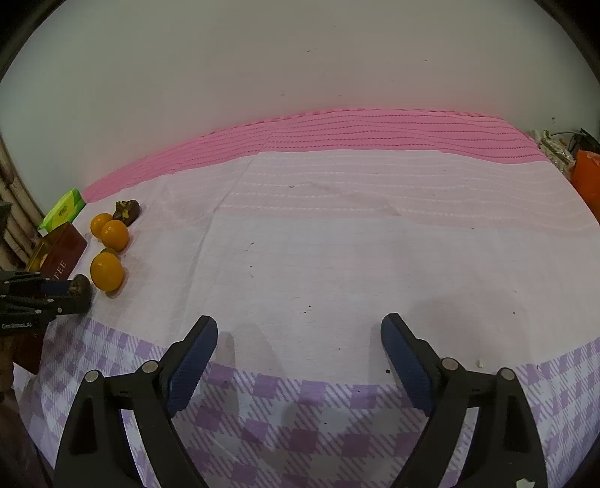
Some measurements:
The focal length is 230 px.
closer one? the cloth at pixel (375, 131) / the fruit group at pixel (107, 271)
fruit group
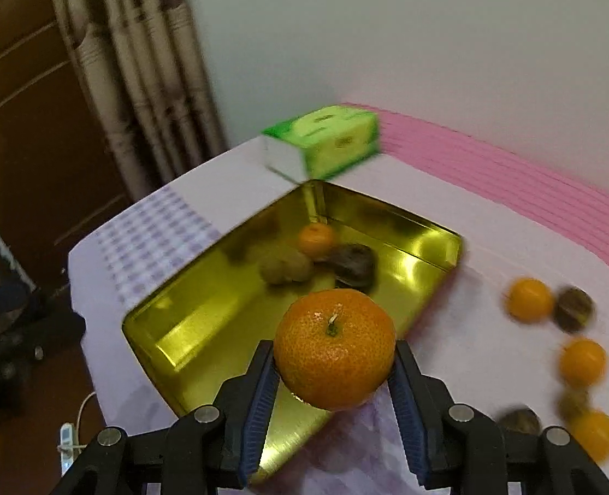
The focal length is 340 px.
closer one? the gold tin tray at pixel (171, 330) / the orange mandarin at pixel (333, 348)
orange mandarin
